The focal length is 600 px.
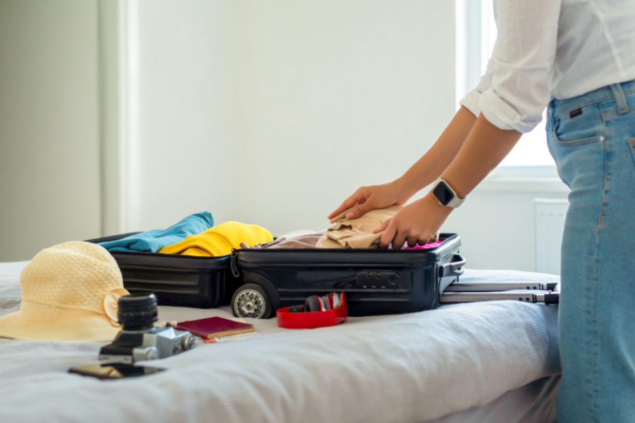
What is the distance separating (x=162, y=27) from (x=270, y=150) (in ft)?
3.33

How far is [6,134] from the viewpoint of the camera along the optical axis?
11.3 feet

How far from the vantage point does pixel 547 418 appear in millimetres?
1125

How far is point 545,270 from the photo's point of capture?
2885 millimetres

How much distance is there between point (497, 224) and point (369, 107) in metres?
0.98

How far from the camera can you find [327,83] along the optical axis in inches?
142

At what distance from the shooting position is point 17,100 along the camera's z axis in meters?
3.39

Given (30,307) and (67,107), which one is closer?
(30,307)

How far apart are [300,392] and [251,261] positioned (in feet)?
1.49

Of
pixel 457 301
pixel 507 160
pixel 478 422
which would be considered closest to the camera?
pixel 478 422

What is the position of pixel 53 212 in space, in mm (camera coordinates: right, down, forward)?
(-1441, 4, 3291)

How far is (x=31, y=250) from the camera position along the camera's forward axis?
3.43m

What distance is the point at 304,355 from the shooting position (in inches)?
31.2

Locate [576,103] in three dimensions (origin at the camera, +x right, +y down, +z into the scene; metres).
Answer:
(0.41, -0.17, 0.95)

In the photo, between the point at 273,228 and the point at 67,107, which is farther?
the point at 273,228

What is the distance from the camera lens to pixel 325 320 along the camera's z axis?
1.06 m

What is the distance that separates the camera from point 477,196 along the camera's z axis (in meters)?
3.11

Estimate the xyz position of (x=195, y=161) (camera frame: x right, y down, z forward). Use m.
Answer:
(-0.71, -0.30, 3.53)

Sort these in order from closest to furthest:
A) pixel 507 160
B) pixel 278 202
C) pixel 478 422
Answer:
pixel 478 422
pixel 507 160
pixel 278 202

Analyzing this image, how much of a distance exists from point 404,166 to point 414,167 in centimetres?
200

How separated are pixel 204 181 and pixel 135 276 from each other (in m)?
2.38

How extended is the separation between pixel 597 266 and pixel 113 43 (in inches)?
105

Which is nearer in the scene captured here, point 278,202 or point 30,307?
point 30,307
